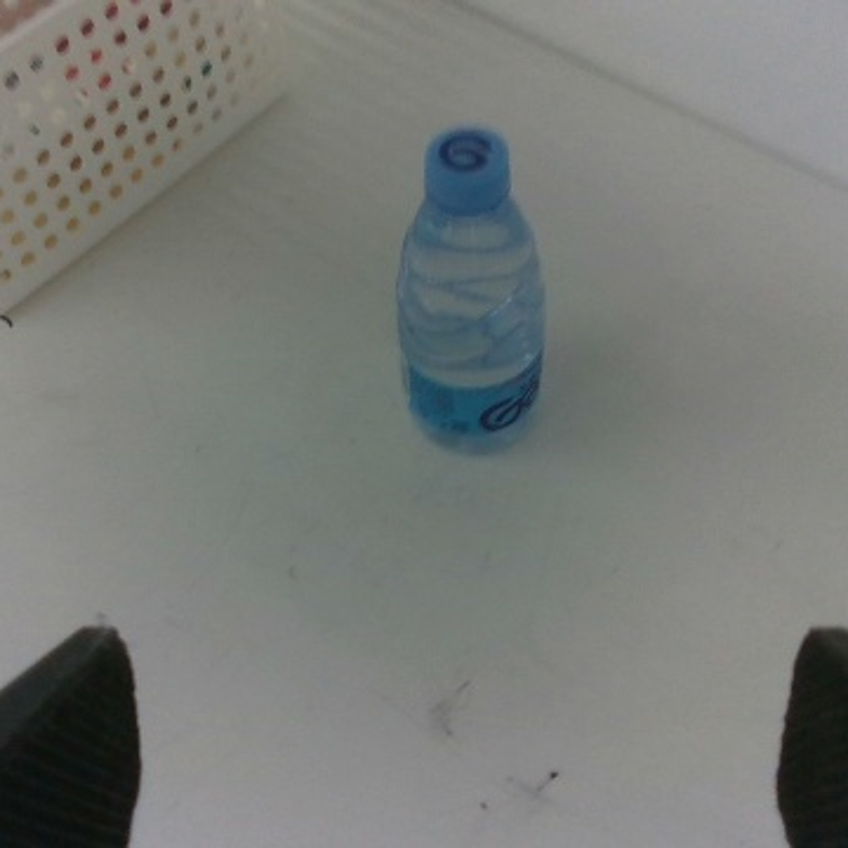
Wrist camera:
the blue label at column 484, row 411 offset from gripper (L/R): Right by 1 in.
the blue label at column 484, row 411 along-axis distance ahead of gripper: 14 in.
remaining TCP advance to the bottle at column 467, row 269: 12 in.
